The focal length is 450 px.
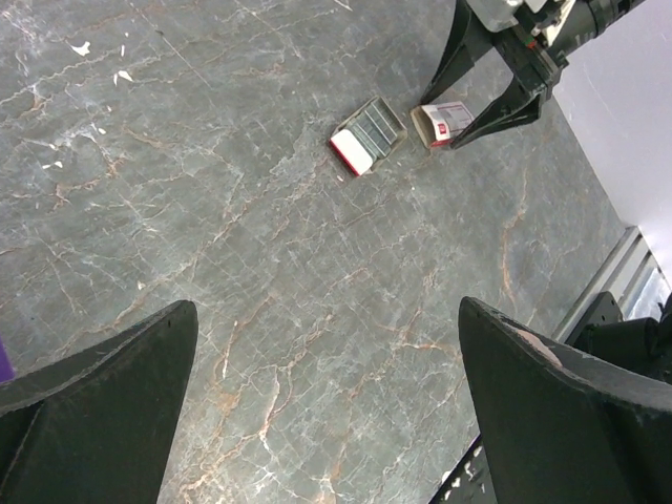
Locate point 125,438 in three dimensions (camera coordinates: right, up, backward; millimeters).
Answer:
(-45, -40, -96)

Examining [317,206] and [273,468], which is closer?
[273,468]

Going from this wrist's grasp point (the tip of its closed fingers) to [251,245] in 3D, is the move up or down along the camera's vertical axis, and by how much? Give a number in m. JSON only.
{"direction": "up", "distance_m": 0.023}

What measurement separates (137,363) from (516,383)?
86 mm

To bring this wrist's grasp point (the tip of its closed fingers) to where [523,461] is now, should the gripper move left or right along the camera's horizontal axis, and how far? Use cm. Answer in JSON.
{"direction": "right", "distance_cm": 4.5}

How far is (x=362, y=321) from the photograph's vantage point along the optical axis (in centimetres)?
31.7

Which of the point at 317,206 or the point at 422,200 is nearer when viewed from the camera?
the point at 317,206

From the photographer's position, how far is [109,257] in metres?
0.232

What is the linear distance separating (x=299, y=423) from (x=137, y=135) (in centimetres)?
19.2

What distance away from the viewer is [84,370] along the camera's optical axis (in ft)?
0.286

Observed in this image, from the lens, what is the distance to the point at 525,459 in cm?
10.0

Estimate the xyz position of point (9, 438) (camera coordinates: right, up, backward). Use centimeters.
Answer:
(-4.5, -2.6, -6.1)

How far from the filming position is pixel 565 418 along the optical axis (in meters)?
0.083

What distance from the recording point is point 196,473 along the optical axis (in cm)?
22.4

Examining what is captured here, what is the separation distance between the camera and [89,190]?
0.235m

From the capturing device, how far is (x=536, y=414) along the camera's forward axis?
0.094m

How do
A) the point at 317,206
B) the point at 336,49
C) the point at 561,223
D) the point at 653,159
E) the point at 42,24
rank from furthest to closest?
the point at 653,159 > the point at 561,223 > the point at 336,49 > the point at 317,206 > the point at 42,24

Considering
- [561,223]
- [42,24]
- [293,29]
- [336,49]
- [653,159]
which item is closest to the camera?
[42,24]

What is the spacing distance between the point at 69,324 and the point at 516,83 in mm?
337

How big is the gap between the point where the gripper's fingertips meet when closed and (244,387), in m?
0.127

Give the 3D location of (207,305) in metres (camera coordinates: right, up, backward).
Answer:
(-0.072, -0.030, -0.254)

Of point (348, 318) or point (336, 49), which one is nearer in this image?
point (348, 318)

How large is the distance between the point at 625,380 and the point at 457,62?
1.212 feet

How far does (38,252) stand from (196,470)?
0.131 meters

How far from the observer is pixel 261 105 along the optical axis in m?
0.323

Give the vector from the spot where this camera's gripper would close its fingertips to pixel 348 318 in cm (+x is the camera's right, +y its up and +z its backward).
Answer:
(1.1, -2.6, -16.1)

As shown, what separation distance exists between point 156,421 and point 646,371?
0.441 m
